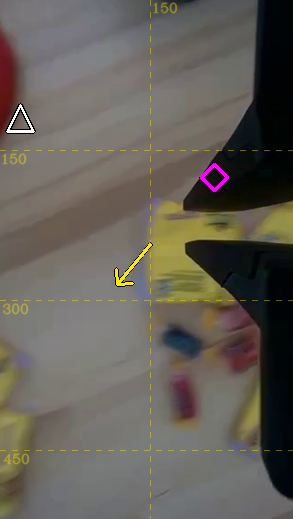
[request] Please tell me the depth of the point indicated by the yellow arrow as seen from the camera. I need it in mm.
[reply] About 226 mm from the camera.
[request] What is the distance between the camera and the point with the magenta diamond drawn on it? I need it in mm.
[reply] It's about 79 mm away.
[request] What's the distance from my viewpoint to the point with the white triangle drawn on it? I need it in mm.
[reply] It's roughly 234 mm from the lens.
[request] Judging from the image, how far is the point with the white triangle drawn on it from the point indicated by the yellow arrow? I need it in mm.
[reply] About 152 mm.
